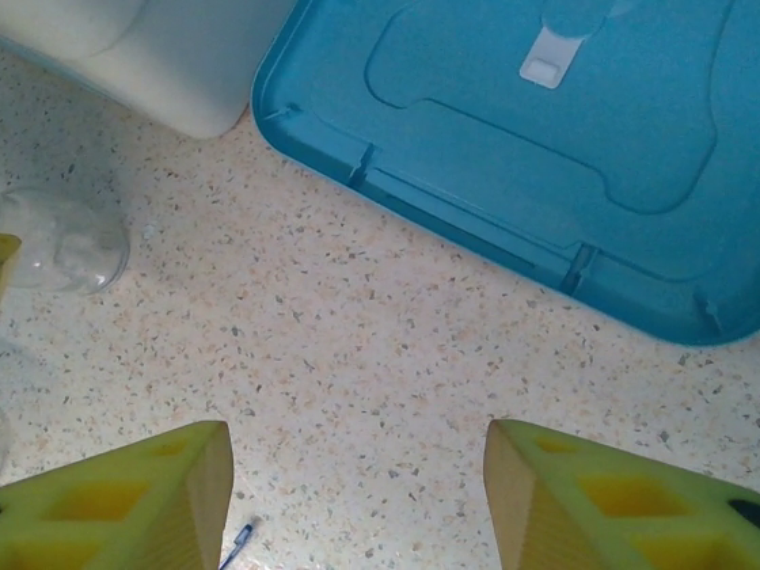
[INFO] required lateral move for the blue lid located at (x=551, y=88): right
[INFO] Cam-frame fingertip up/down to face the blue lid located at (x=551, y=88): up
